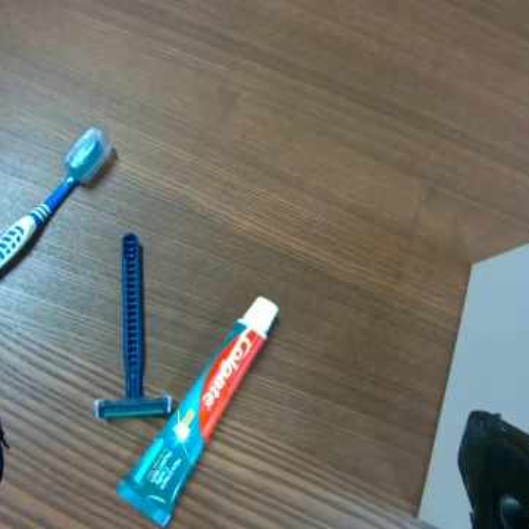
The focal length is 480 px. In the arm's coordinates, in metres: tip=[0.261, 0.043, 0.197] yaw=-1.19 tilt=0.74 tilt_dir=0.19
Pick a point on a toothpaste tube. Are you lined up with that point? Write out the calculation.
Toothpaste tube: at (150, 487)
Spot straight below the gripper: (175, 410)
Error right in the image ≈ -0.012 m
Error up in the image ≈ -0.043 m
Image right, in the arm's axes = (cos(yaw), sin(yaw)) = (cos(-1.19), sin(-1.19)) = (0.372, -0.928)
Image up, in the arm's axes = (-sin(yaw), cos(yaw)) = (0.928, 0.372)
Move = error right × image right + error up × image up = -0.012 × (0.372, -0.928) + (-0.043) × (0.928, 0.372) = (-0.044, -0.005) m
New position = tip + move = (0.261, 0.043) + (-0.044, -0.005) = (0.217, 0.038) m
Distance to move = √((-0.044)² + (-0.005)²) = 0.044 m
Lined up (within 0.02 m)? 0.044 ≥ 0.02, so no
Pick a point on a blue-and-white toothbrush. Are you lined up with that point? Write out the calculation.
Blue-and-white toothbrush: at (88, 155)
Spot straight below the gripper: (175, 410)
Error right in the image ≈ -0.061 m
Error up in the image ≈ 0.156 m
Image right, in the arm's axes = (cos(yaw), sin(yaw)) = (cos(-1.19), sin(-1.19)) = (0.372, -0.928)
Image up, in the arm's axes = (-sin(yaw), cos(yaw)) = (0.928, 0.372)
Move = error right × image right + error up × image up = -0.061 × (0.372, -0.928) + 0.156 × (0.928, 0.372) = (0.122, 0.115) m
New position = tip + move = (0.261, 0.043) + (0.122, 0.115) = (0.383, 0.158) m
Distance to move = √(0.122² + 0.115²) = 0.168 m
Lined up (within 0.02 m)? 0.168 ≥ 0.02, so no
